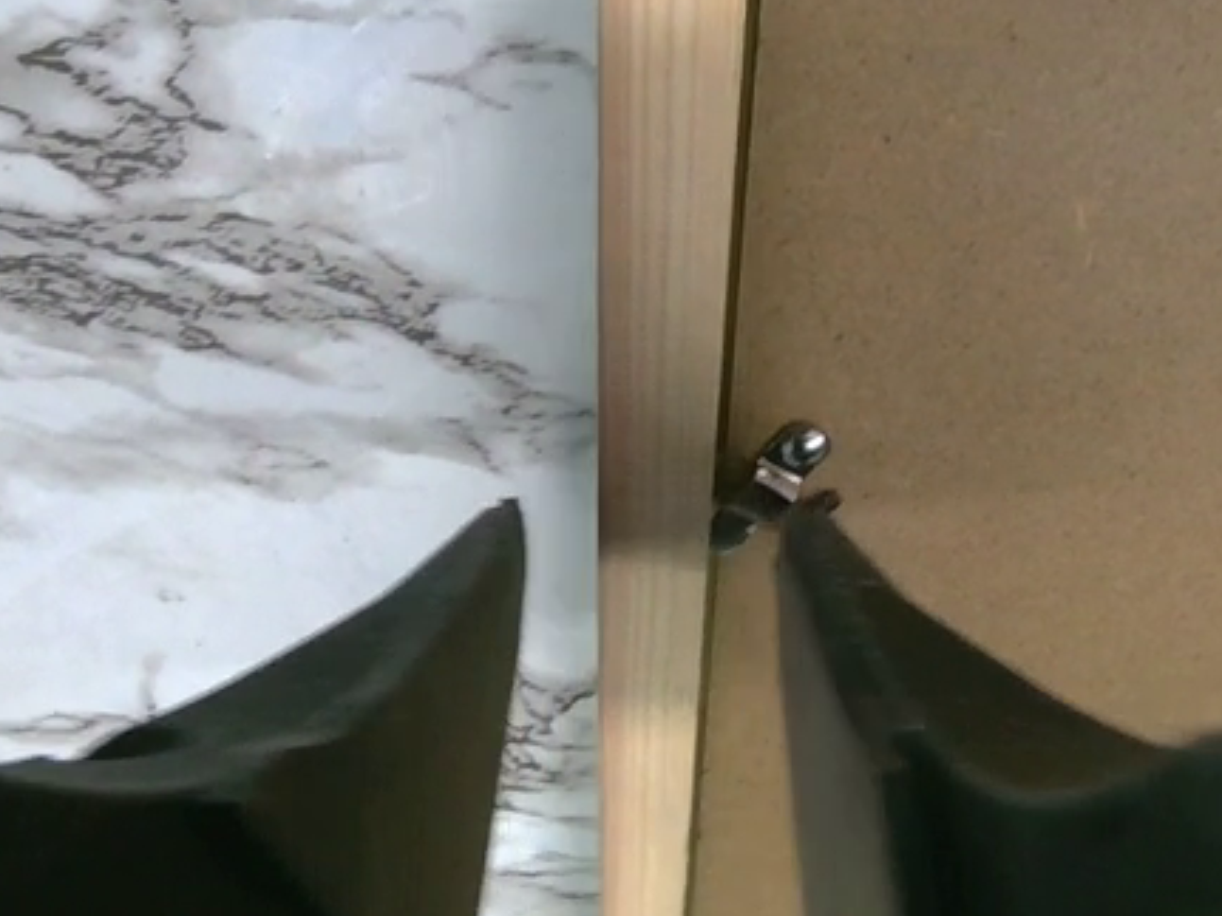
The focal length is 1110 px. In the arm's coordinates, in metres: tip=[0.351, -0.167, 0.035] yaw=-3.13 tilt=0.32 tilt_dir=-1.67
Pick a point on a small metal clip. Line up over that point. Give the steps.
Small metal clip: pixel (798, 443)
Where the gripper would land: (660, 538)
Error right in the picture ≈ 0.019 m
Error up in the picture ≈ 0.010 m
Picture right, in the arm's axes = (cos(yaw), sin(yaw)) = (cos(-3.13), sin(-3.13)) = (-1.000, -0.012)
Picture up, in the arm's axes = (-sin(yaw), cos(yaw)) = (0.012, -1.000)
Move = error right × picture right + error up × picture up = 0.019 × (-1.000, -0.012) + 0.010 × (0.012, -1.000) = (-0.019, -0.010) m
Target = tip + move = (0.351, -0.167) + (-0.019, -0.010) = (0.332, -0.177) m
Length of the move = √((-0.019)² + (-0.010)²) = 0.021 m
Lined up before the move (within 0.02 m)? 0.021 ≥ 0.02, so no
